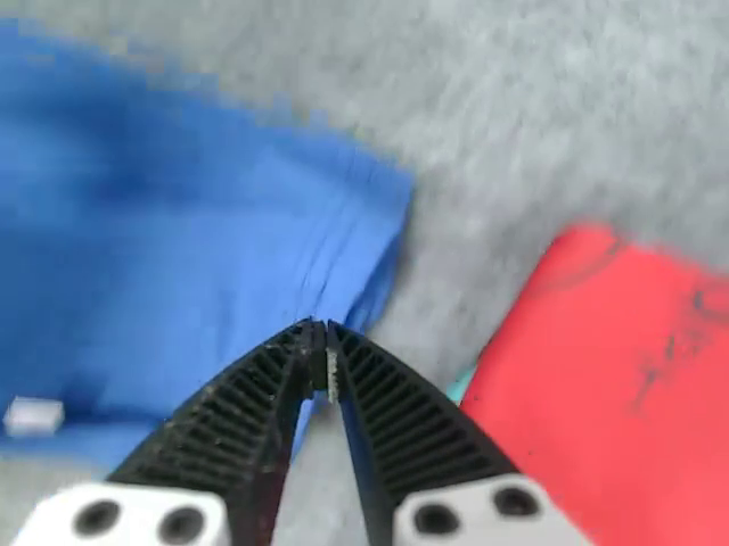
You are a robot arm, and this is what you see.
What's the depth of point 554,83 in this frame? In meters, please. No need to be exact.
0.16 meters
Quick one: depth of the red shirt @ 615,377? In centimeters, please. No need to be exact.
16 centimeters
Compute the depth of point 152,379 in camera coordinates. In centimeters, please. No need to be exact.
20 centimeters
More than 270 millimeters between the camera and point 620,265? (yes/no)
no
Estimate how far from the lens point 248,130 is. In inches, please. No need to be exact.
7 inches
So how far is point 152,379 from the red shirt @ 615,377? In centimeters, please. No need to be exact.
17 centimeters
